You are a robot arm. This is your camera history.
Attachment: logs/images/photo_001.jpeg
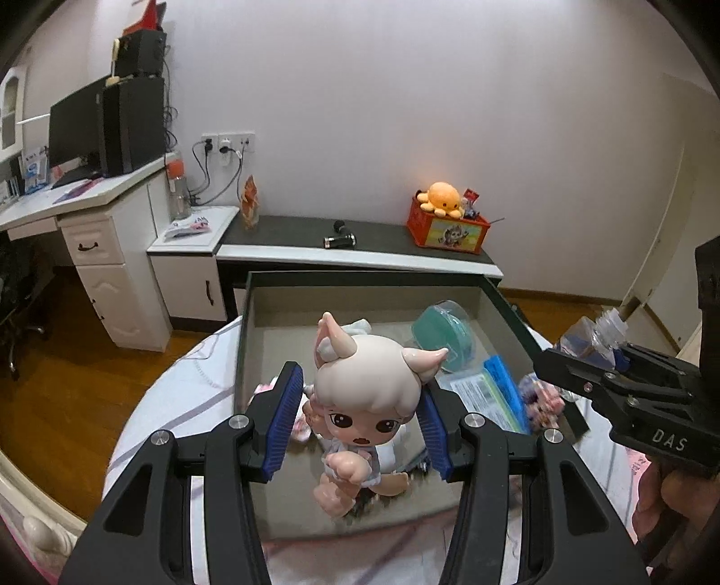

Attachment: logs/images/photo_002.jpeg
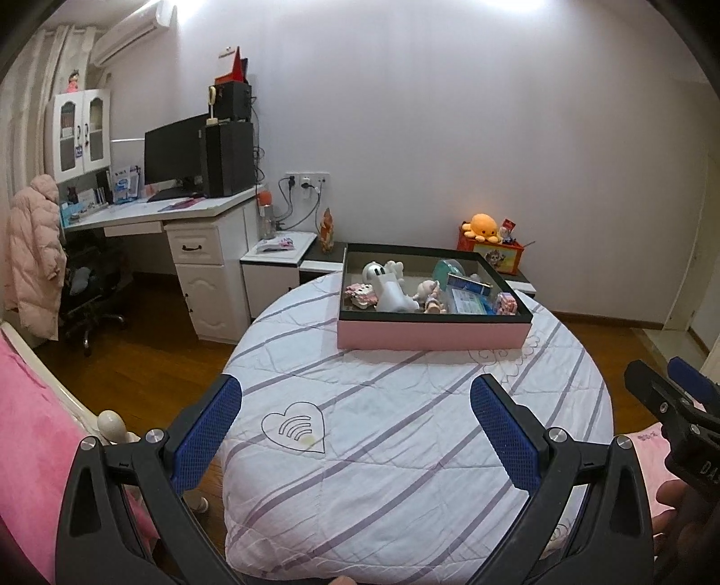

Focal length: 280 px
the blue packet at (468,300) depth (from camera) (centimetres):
41.5
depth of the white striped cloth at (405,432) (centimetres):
25.6
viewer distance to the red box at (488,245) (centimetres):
126.9
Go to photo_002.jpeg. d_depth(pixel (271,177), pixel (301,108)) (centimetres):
21.8
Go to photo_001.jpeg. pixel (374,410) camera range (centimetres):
8.5
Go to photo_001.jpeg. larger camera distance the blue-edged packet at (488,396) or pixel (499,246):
pixel (499,246)
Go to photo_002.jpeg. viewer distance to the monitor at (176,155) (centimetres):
120.6
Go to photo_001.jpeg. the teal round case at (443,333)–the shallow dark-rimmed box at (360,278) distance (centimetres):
10.4
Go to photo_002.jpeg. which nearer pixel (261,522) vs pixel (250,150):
pixel (261,522)
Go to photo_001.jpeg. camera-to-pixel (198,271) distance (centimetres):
93.5
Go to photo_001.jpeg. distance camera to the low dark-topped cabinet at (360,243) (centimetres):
110.6
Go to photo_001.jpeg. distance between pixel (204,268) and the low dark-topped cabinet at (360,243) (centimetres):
62.1
